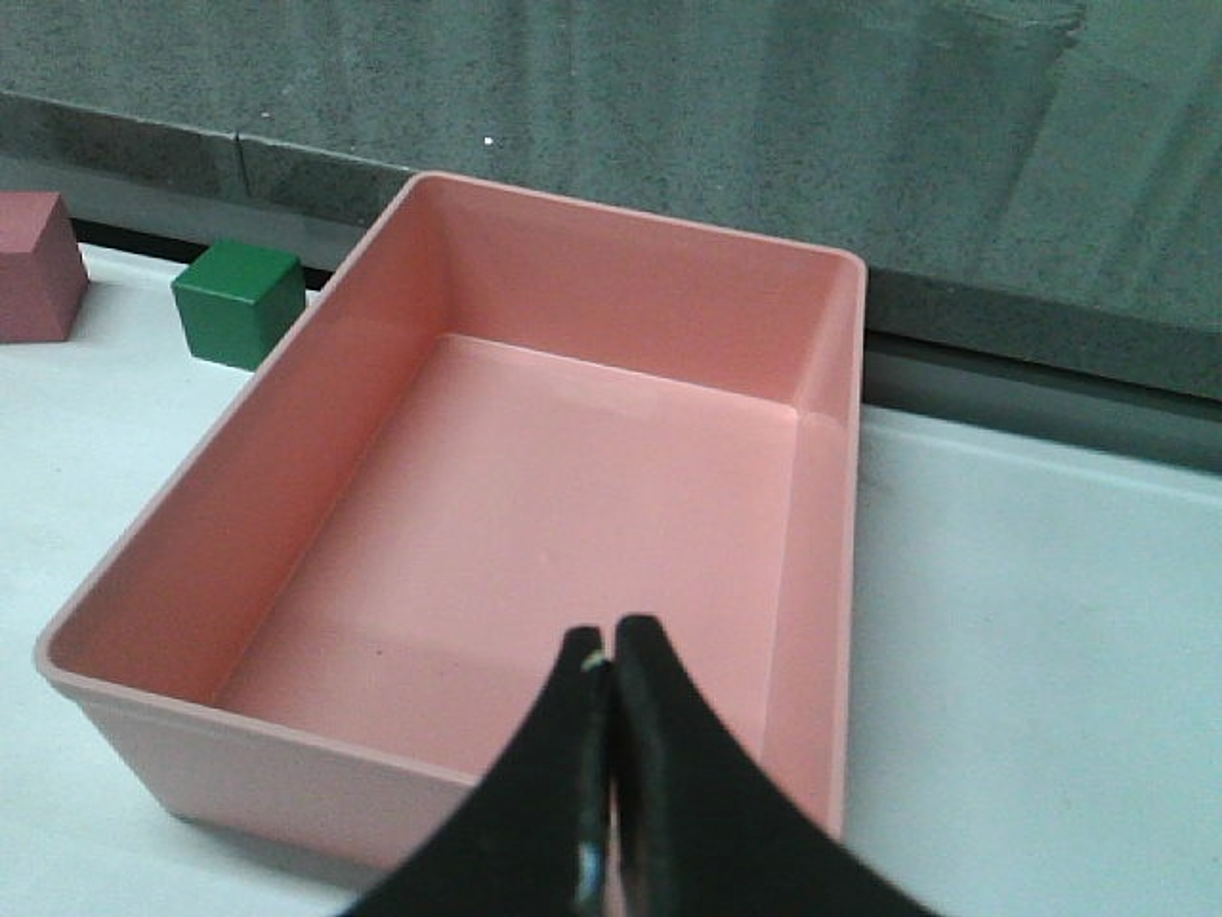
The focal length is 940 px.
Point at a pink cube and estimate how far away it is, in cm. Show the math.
Pixel: (44, 277)
Edges: (43, 193), (43, 341)
Apparent size = 341 − 193 = 148 px
Real size ≈ 8.1 cm
Depth = focal length × real size / apparent size = 940 × 8.1 / 148 = 51.4 cm
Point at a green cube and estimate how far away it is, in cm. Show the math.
Pixel: (239, 297)
Edges: (223, 364), (248, 246)
Apparent size = √((248 − 223)² + (364 − 246)²) = 121 px
Real size ≈ 6.7 cm
Depth = focal length × real size / apparent size = 940 × 6.7 / 121 = 52.0 cm
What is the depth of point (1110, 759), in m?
0.403
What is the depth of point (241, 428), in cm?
36.1
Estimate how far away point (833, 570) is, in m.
0.349
